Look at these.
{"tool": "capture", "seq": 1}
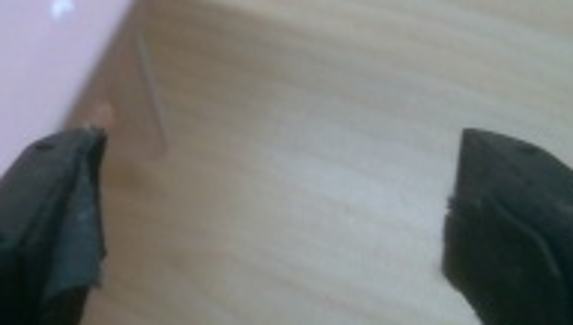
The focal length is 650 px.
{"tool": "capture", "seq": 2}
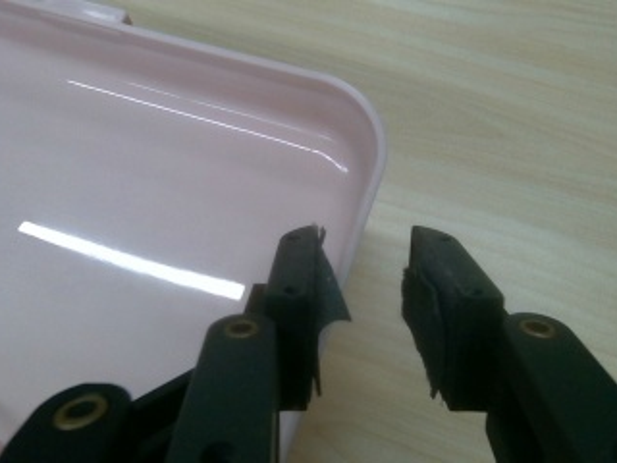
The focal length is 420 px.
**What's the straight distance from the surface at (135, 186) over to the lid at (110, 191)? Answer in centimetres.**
1.3cm

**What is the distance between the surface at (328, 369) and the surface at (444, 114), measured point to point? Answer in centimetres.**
14.7cm

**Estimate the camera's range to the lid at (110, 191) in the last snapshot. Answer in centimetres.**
21.6cm

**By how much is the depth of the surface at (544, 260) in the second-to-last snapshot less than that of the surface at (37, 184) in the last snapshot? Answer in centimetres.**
14.2cm

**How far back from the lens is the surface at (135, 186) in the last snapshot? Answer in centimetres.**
21.5cm

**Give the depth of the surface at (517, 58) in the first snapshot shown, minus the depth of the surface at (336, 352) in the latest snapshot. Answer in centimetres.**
3.7cm

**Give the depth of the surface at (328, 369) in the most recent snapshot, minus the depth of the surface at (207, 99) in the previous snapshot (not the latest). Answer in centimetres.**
-3.8cm

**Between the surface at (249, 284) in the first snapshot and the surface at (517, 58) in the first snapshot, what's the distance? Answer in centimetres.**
12.9cm

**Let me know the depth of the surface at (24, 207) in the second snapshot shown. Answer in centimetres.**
22.0cm

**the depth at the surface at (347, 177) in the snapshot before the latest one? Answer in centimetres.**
23.8cm

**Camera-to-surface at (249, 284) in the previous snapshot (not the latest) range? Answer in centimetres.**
22.9cm

